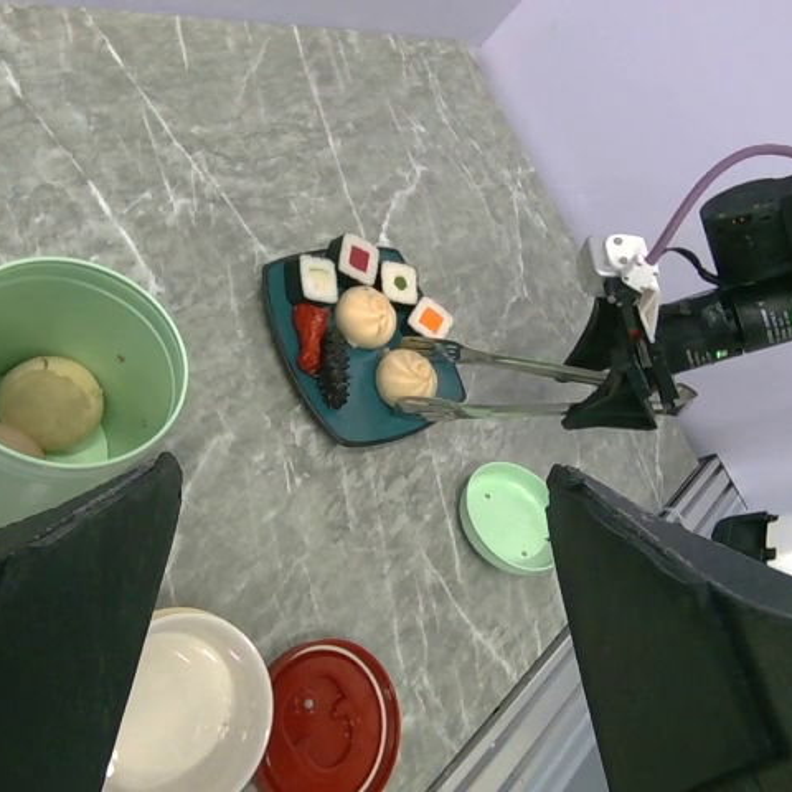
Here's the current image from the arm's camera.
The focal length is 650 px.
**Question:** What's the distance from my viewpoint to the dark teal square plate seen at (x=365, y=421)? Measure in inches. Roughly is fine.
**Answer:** 22 inches

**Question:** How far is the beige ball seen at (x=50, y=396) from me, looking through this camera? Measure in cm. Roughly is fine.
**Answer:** 37 centimeters

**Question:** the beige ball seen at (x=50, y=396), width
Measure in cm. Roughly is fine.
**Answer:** 6 centimeters

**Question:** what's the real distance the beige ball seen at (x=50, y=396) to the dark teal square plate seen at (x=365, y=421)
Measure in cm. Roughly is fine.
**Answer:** 25 centimeters

